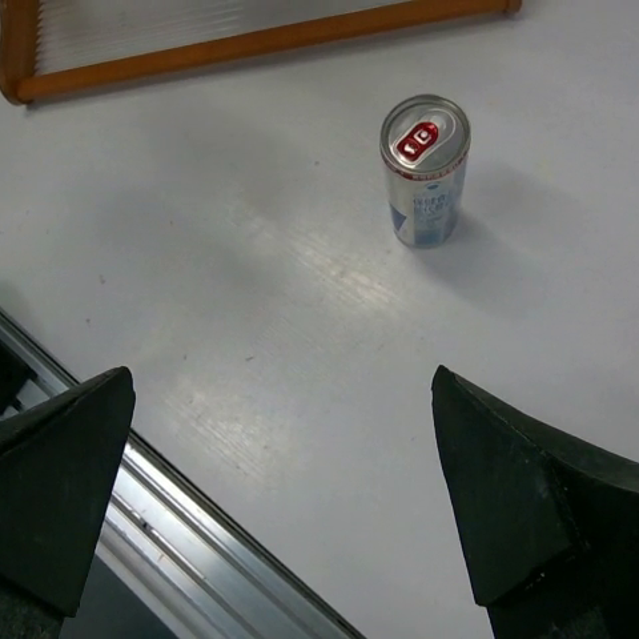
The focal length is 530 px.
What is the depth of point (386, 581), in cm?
38.2
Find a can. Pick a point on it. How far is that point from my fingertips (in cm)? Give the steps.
Where the fingertips would meet: pixel (279, 381), depth ≈ 14.9 cm
Can: pixel (425, 140), depth ≈ 30.1 cm
Ahead = object depth - fingertip depth = 30.1 - 14.9 = 15.2 cm
Right of the fingertips ≈ 7.9 cm
Down from the fingertips ≈ -12.0 cm
Total distance = √(ahead² + right² + down²) = √(15.2² + 7.9² + (-12.0)²) = 20.9 cm
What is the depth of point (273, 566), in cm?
40.3
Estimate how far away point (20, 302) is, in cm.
50.3
